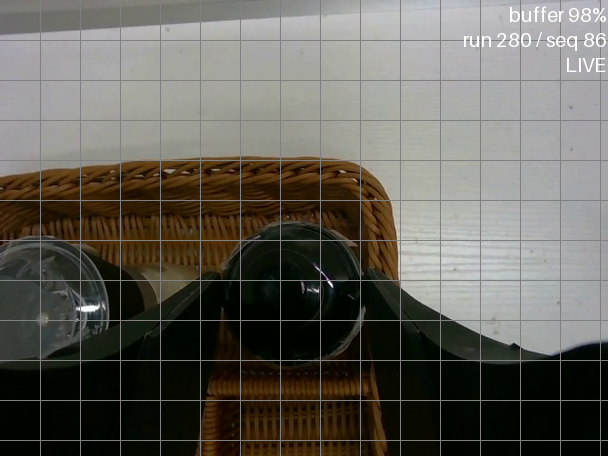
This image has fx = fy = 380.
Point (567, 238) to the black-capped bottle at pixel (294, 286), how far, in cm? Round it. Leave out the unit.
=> 22
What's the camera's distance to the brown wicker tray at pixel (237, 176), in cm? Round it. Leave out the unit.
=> 22
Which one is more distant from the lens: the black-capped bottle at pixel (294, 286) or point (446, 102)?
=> point (446, 102)
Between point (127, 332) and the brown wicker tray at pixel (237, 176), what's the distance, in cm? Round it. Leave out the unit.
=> 15
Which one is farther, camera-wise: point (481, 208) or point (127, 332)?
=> point (481, 208)
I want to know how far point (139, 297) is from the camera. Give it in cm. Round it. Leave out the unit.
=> 16
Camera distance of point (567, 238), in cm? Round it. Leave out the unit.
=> 26
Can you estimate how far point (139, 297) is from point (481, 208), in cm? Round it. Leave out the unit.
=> 23
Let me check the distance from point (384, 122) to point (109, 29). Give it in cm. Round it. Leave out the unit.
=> 25
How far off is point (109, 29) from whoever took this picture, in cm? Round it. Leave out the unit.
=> 32
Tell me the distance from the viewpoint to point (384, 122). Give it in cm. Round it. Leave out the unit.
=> 28
